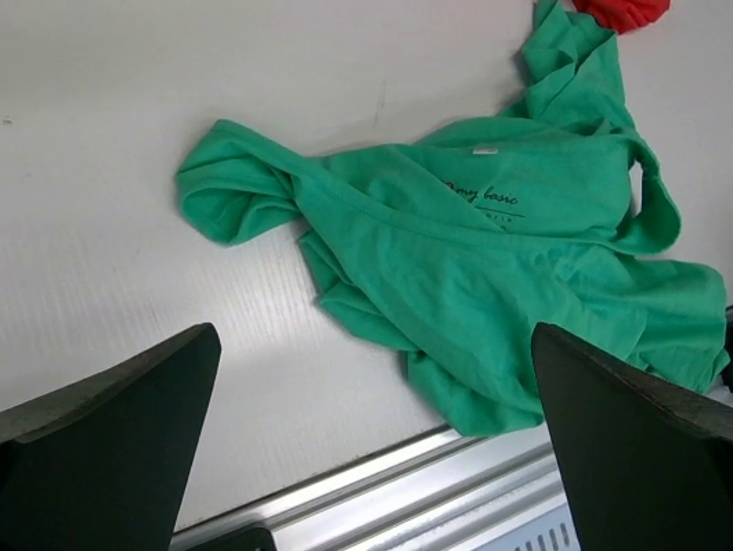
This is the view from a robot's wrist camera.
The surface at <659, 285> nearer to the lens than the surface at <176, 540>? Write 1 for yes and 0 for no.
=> 0
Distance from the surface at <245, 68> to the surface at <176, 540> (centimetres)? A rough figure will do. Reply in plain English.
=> I'd say 31 centimetres.
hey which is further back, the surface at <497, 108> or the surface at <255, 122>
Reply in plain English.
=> That's the surface at <497, 108>.
